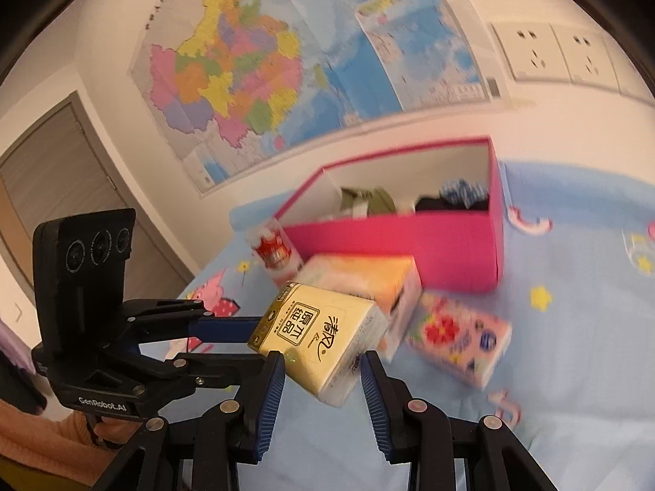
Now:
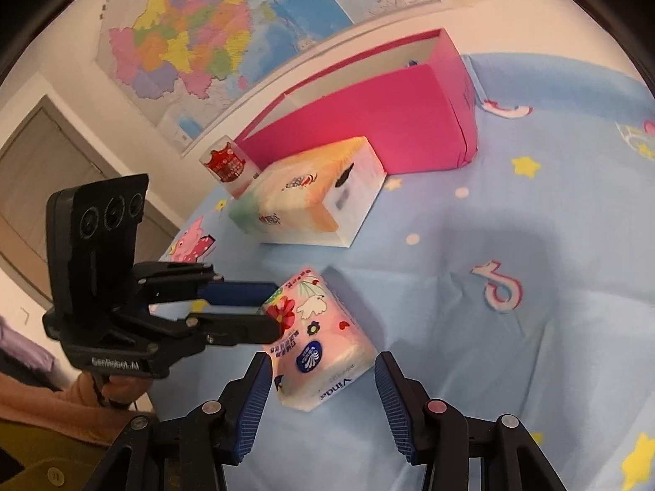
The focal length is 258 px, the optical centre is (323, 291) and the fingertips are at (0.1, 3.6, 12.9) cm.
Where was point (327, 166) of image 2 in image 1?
[383, 290]
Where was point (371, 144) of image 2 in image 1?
[416, 263]
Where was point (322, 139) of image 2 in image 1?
[370, 248]
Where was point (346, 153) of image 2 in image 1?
[398, 277]
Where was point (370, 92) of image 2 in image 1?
[431, 224]
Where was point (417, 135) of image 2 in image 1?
[459, 265]
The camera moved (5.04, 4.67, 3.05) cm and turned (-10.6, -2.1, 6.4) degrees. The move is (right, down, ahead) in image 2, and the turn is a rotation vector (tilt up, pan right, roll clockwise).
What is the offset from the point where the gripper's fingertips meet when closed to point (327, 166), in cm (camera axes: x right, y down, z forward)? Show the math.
Match in image 1: (383, 290)
Lens distortion: too large to triangulate
Estimated depth ~ 17.0 cm
Right of the camera ~ 0.2 cm
Down from the camera ~ -9.0 cm
From the fingertips = (right, down, depth) - fingertips = (0.2, -9.0, 17.0) - (0.1, 3.6, 12.9) = (0.1, -12.6, 4.1) cm
Between the fingers? no
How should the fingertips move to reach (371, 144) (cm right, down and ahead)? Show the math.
Match in image 1: (416, 263)
Lens distortion: too large to triangulate
Estimated depth ~ 19.2 cm
Right of the camera ~ 4.1 cm
Down from the camera ~ -12.6 cm
From the fingertips = (right, down, depth) - fingertips = (4.1, -12.6, 19.2) - (0.1, 3.6, 12.9) = (4.0, -16.2, 6.3) cm
Between the fingers? no
